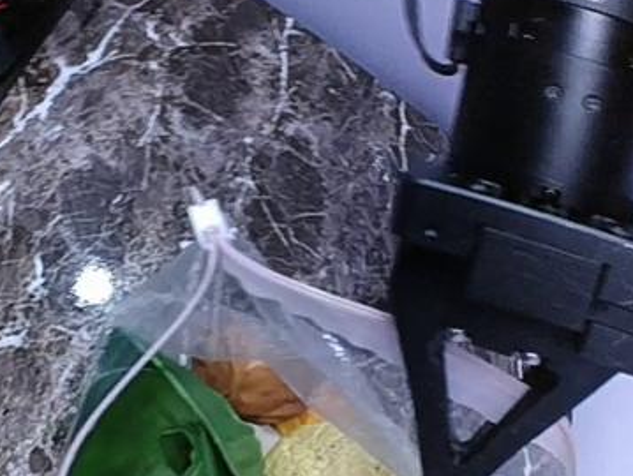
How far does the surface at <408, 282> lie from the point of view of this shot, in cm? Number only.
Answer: 15.1
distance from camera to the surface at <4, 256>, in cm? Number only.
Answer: 36.0
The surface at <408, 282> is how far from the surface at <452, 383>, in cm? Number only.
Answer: 4.3
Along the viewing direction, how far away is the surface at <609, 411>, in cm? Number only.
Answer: 68.2
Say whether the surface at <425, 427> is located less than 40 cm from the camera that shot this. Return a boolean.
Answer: True
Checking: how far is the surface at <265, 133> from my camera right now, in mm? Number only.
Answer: 538
